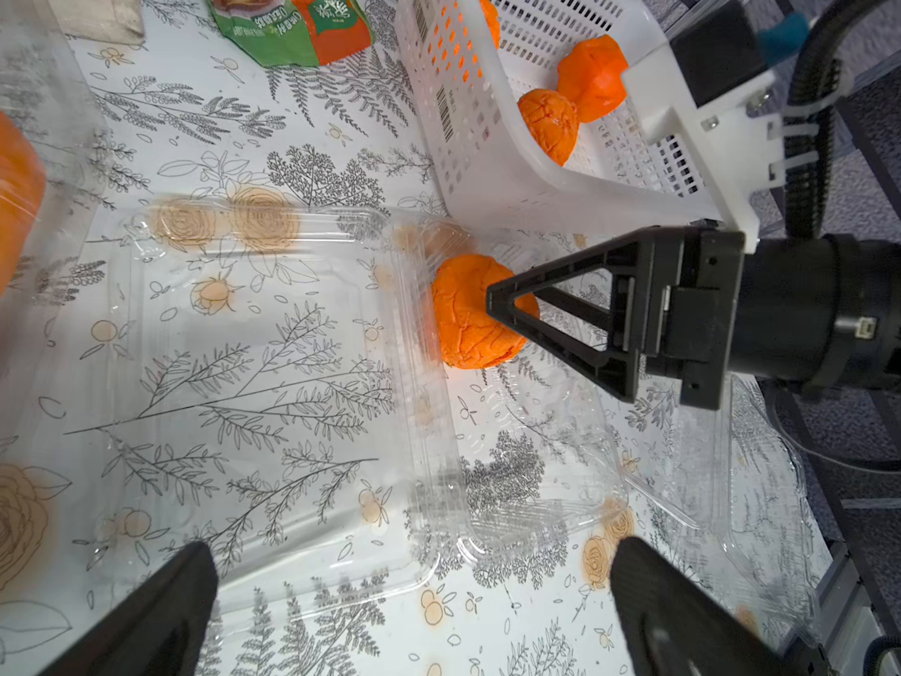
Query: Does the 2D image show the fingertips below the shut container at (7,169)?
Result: yes
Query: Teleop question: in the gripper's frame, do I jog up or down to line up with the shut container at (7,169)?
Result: up
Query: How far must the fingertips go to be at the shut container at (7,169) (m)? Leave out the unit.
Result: 0.16
